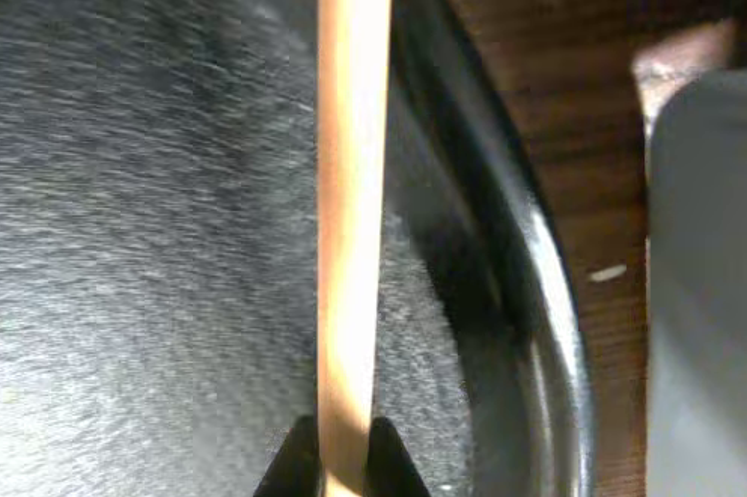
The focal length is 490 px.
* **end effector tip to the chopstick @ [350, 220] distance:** 0.052 metres
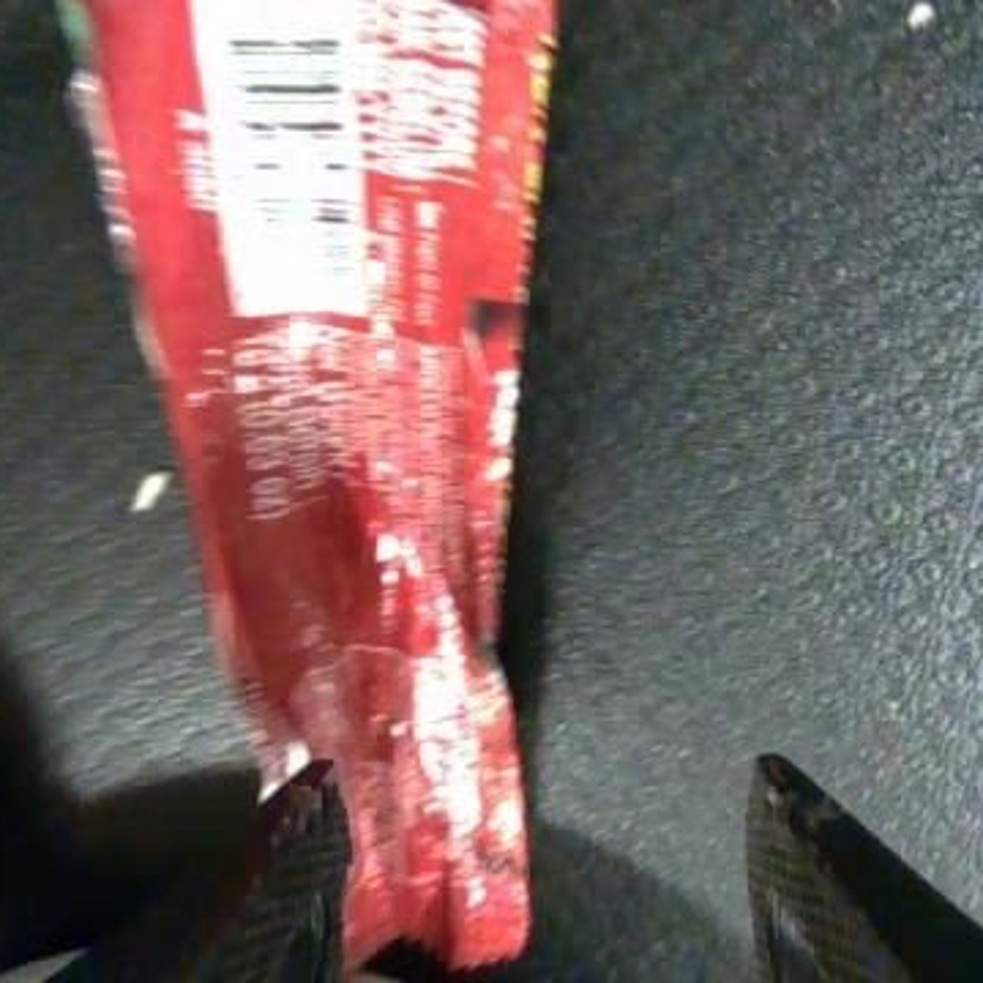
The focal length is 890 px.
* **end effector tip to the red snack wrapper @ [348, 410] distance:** 0.049 metres
